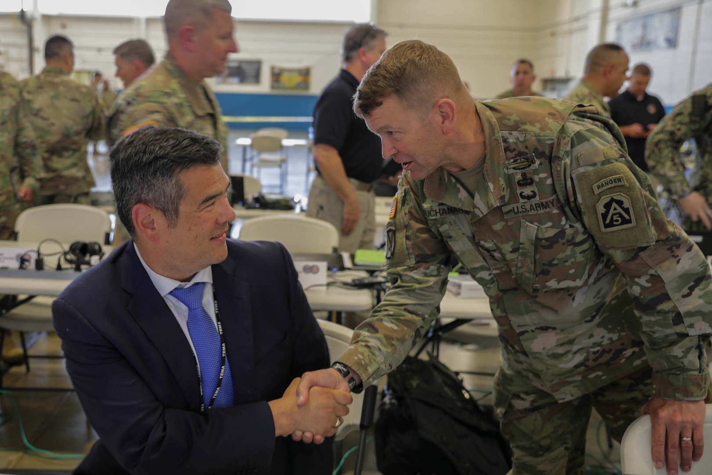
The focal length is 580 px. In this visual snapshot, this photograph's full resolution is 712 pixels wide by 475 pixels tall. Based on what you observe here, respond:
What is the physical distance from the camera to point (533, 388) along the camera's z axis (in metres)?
1.59

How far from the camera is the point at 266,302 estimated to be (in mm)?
1426

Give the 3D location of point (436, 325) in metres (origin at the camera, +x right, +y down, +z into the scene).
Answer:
(0.39, 0.42, 2.77)

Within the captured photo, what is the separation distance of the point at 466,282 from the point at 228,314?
125cm

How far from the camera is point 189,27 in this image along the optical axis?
2.21m

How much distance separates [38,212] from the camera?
3080mm

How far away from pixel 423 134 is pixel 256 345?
63cm

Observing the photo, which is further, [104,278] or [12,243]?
[12,243]

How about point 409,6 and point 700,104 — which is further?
point 409,6

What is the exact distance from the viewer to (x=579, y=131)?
128 cm

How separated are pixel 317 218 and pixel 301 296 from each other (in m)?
1.78

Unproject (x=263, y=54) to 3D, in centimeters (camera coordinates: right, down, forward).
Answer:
(-204, -402, 1270)

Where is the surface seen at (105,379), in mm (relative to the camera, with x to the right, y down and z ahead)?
(-512, 290, 1180)

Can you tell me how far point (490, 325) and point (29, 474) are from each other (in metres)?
2.06

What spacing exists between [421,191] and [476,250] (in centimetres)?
20

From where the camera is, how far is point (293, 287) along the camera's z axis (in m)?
1.46

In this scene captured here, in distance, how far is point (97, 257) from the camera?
2480 mm

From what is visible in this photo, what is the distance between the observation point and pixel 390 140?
4.16 feet

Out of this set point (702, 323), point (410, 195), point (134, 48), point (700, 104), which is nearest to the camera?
point (702, 323)

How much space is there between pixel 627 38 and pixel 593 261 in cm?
838

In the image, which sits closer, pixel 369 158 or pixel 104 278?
pixel 104 278

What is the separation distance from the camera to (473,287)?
7.64ft

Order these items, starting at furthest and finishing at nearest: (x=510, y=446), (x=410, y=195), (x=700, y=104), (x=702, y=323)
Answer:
(x=700, y=104) > (x=510, y=446) > (x=410, y=195) > (x=702, y=323)
